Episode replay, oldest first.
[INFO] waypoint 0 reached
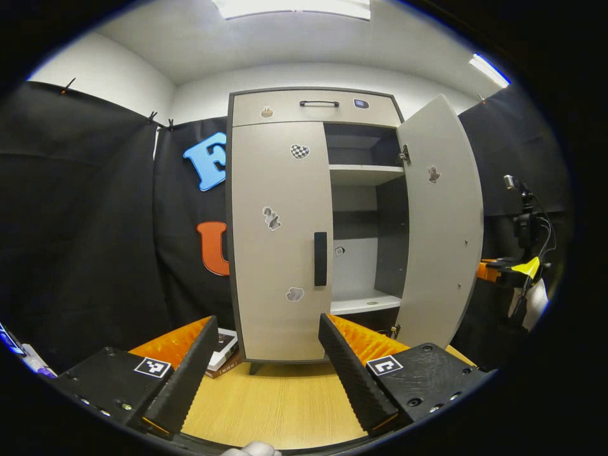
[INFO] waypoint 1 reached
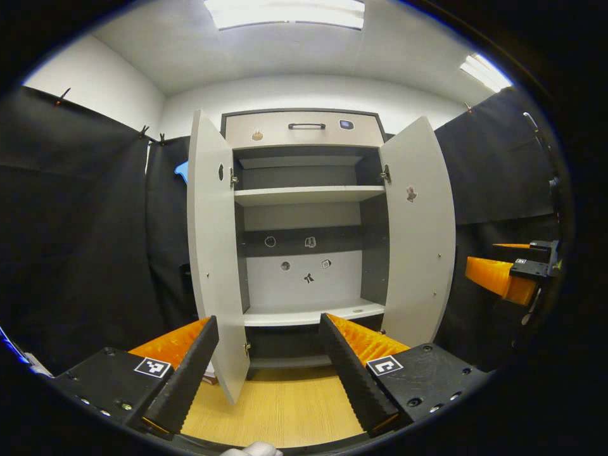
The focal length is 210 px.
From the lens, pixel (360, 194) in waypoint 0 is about 75 centimetres away.
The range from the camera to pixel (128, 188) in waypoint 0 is 63 centimetres.
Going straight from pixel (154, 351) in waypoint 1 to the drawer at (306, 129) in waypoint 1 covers 55 centimetres.
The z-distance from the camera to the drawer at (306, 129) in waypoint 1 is 47 centimetres.
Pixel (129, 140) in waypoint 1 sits 63 centimetres from the camera.
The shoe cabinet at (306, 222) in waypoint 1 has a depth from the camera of 72 centimetres.
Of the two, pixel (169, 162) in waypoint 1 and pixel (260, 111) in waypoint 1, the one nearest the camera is pixel (260, 111) in waypoint 1.
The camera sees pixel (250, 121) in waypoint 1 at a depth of 45 centimetres.
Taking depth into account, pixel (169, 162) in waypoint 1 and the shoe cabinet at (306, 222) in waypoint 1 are 77 centimetres apart.
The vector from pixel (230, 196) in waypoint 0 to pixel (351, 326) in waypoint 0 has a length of 42 centimetres.
